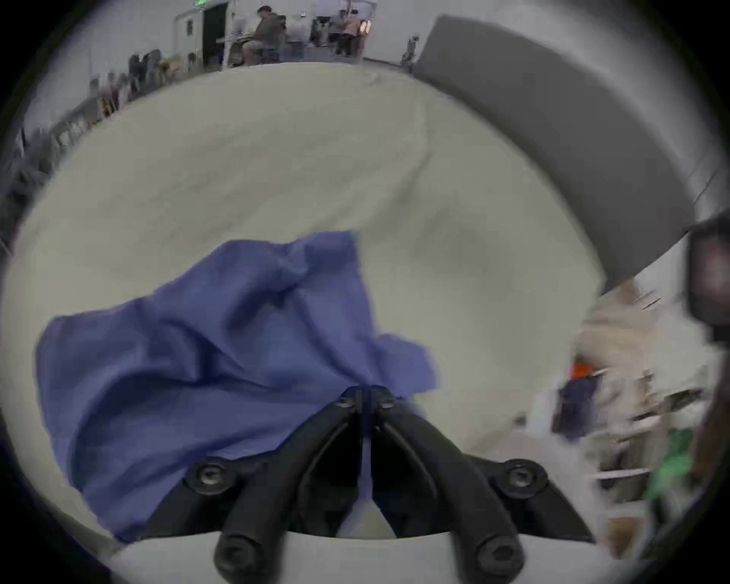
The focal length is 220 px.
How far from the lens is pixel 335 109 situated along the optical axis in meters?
0.32

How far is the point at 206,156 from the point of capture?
200 mm

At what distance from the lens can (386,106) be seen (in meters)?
0.39

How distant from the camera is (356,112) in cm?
33.2

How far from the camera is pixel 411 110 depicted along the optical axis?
1.354 feet

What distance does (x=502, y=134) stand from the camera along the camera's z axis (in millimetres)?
606

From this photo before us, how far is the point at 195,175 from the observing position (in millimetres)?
184

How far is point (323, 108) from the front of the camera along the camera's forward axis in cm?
31.0
